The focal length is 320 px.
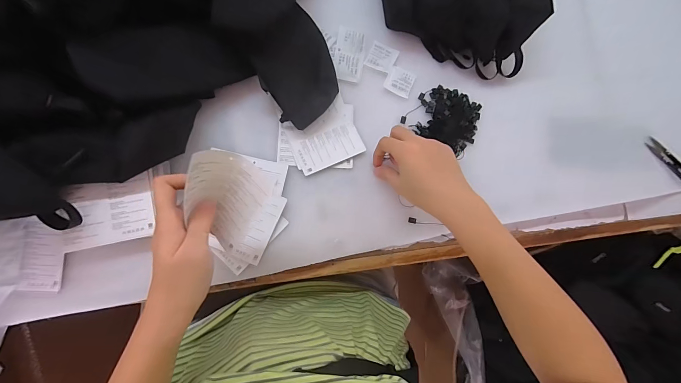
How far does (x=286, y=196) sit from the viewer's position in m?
0.406

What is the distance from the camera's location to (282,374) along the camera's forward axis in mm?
311

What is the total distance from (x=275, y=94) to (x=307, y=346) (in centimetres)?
29.9

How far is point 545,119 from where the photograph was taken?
1.610ft

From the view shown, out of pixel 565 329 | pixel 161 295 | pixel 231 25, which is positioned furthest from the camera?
pixel 231 25

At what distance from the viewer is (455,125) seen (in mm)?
445

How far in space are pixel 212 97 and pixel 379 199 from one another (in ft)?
0.827

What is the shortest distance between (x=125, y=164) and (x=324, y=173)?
0.739 ft

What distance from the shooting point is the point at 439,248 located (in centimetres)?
43.8

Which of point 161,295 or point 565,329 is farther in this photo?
point 565,329

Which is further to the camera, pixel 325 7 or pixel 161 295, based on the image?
pixel 325 7

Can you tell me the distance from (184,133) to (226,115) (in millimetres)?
66

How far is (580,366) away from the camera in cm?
29.2

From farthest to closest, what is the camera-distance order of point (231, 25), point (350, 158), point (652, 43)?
point (652, 43) > point (350, 158) > point (231, 25)

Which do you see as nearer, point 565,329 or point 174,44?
point 565,329

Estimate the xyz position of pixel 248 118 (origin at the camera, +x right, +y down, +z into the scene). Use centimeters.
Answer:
(-11.9, -9.6, 41.5)

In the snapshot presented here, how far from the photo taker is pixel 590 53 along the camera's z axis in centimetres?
51.9

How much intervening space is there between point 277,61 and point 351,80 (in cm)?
10.7

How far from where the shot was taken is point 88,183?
0.349m

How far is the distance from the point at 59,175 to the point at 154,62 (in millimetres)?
155

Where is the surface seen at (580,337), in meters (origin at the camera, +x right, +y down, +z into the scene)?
(0.228, 0.139, 0.303)

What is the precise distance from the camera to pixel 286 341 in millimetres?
345

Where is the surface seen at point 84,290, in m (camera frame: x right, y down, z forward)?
(-0.311, 0.120, 0.387)
